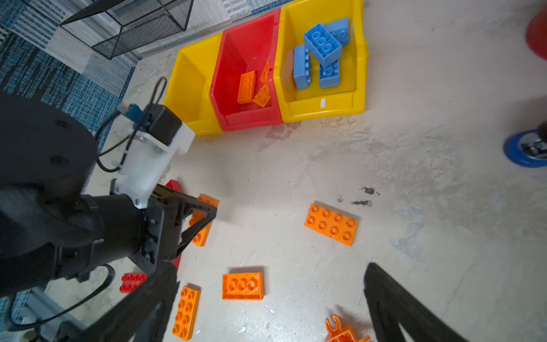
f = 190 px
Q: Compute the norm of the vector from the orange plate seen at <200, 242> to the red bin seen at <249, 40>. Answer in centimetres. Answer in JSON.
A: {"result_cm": 36.4}
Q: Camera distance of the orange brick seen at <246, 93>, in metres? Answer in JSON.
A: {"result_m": 0.388}
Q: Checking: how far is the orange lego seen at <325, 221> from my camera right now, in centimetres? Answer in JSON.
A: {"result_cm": 25.9}
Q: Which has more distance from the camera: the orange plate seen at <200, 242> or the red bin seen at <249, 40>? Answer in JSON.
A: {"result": "red bin"}
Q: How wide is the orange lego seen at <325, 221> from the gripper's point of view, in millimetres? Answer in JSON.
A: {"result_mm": 31}
